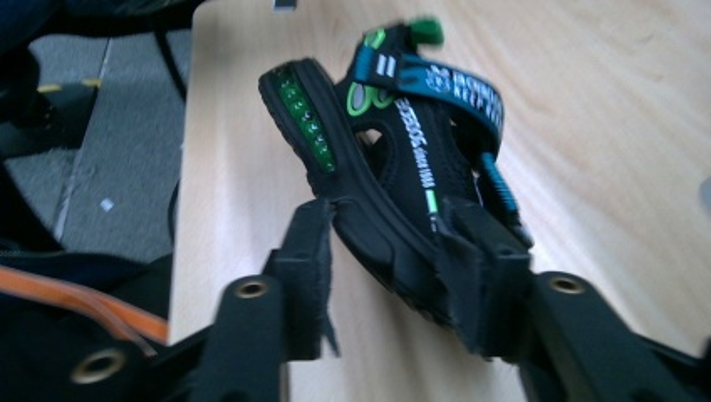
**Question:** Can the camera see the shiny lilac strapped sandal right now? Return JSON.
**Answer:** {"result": false}

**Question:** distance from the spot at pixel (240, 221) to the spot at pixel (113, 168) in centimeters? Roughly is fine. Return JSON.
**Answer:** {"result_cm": 102}

